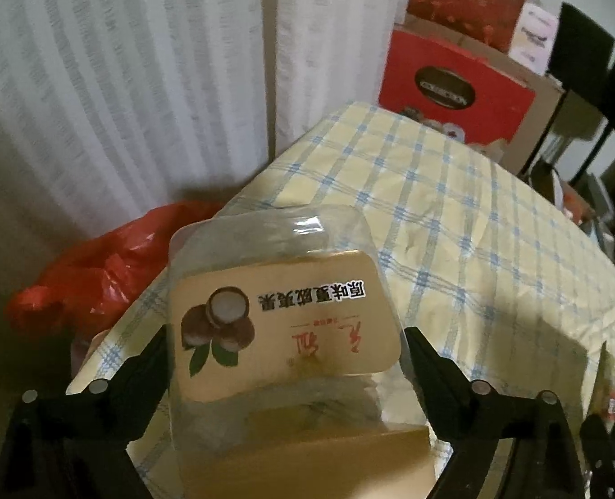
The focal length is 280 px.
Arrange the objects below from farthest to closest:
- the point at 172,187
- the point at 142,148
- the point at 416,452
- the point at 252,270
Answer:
1. the point at 172,187
2. the point at 142,148
3. the point at 252,270
4. the point at 416,452

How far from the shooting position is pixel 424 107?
17.32 inches

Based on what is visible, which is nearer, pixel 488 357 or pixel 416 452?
pixel 416 452

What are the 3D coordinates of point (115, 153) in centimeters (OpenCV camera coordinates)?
(-20.6, -10.6, 23.6)

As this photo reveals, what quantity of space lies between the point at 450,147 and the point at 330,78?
137 millimetres

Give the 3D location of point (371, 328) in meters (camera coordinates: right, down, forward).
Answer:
(0.021, 0.025, 0.086)

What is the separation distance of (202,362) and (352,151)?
0.642 feet

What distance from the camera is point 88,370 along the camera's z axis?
4.31 inches

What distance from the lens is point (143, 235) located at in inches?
10.40

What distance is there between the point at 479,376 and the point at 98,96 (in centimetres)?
36.9

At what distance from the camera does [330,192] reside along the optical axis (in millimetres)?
190

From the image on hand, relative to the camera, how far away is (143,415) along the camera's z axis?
0.208 ft

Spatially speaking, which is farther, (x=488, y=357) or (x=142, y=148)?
(x=142, y=148)

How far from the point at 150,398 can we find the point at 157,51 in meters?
0.28

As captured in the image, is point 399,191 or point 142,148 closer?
point 399,191

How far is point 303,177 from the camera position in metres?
0.20

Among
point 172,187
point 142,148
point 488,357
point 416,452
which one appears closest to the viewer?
point 416,452

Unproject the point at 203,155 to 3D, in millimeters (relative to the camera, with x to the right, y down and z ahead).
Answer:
(-127, -117, 312)

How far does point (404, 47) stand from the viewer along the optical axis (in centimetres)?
36.5

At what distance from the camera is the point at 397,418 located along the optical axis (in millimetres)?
72

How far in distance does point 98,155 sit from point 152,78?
0.329 ft

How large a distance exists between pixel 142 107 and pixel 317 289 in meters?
0.27

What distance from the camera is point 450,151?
0.23 metres
